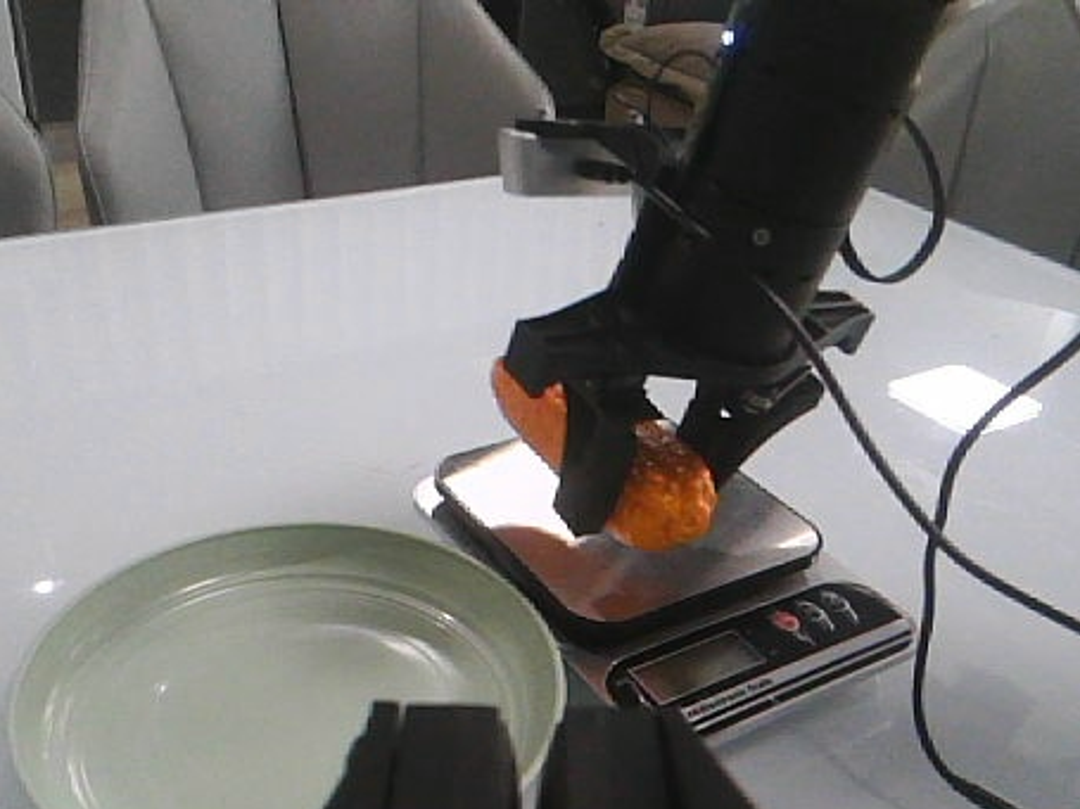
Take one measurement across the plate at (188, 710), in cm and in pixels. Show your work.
True size ~ 19.2 cm
Opposite edges: (34, 797), (515, 594)
Size in the image = sqrt((515 - 34)**2 + (797 - 594)**2) = 522 px
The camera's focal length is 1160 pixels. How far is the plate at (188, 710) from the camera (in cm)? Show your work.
Depth = focal length * true size / size in the image = 1160 * 19.2 / 522 = 42.7 cm
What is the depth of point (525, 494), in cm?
53.1
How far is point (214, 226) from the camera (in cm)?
89.7
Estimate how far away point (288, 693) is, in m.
0.456
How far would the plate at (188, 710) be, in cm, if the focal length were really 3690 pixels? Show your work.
Depth = focal length * true size / size in the image = 3690 * 19.2 / 522 = 135.7 cm
